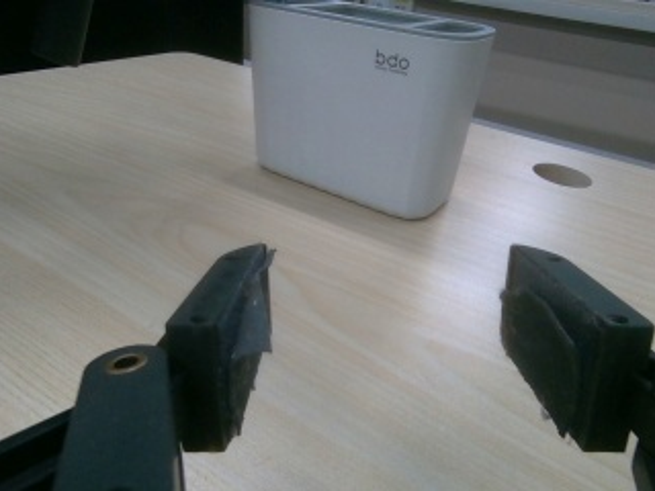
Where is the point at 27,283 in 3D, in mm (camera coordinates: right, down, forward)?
(-140, 18, 213)

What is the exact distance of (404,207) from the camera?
279 mm

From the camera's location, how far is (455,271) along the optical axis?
24.5 centimetres

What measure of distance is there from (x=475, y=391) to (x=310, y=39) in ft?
0.686

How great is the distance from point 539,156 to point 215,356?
41.4 centimetres

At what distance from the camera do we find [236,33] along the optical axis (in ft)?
3.478

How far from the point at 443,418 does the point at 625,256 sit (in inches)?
7.34

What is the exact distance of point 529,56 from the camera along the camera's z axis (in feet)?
4.495

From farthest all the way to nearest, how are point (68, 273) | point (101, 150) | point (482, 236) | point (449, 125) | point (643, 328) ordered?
point (101, 150), point (482, 236), point (449, 125), point (68, 273), point (643, 328)

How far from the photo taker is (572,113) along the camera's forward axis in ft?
4.532

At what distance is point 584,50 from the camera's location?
1.279 m

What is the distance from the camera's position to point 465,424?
0.164m

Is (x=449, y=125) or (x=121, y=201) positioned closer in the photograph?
(x=449, y=125)

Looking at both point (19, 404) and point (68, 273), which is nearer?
point (19, 404)

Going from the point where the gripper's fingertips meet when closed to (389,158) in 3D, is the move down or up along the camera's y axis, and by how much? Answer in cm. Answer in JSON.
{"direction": "up", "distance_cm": 5.9}

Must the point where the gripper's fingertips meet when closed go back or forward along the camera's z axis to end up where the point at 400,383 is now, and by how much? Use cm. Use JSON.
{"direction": "forward", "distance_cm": 6.7}

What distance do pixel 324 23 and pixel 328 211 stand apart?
0.363 feet

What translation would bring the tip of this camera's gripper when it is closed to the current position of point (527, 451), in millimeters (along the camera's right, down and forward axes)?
(58, 67, 44)

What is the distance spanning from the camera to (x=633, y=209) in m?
0.329

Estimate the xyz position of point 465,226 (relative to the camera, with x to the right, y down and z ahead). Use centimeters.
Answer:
(9.1, -1.3, 28.8)

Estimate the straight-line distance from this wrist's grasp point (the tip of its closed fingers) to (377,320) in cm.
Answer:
10.0

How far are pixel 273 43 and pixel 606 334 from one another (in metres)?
0.262

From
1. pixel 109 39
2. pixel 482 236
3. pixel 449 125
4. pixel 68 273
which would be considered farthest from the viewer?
pixel 109 39

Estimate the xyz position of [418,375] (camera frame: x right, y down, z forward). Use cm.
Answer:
(3.8, 5.4, 18.2)

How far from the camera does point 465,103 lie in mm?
253

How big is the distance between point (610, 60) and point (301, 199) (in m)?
1.375

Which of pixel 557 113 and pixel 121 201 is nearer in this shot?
pixel 121 201
